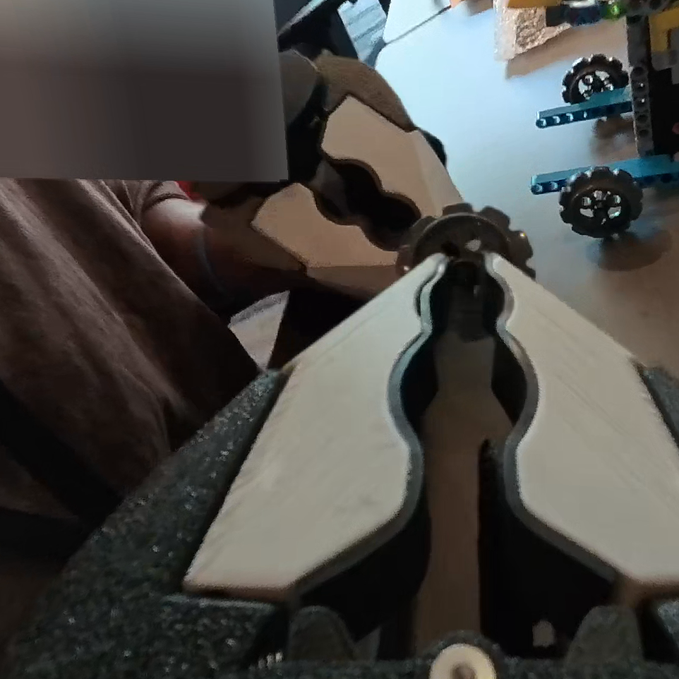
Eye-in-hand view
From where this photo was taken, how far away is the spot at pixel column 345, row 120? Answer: Around 21.8 cm.
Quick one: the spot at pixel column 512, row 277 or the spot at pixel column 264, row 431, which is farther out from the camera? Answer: The spot at pixel column 512, row 277 is deeper.
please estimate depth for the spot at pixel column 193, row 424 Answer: 36.6 cm.
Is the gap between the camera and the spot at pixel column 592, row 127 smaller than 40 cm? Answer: yes
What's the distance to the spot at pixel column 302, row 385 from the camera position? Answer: Its depth is about 9.5 cm.
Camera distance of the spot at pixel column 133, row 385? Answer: 32.3 cm.
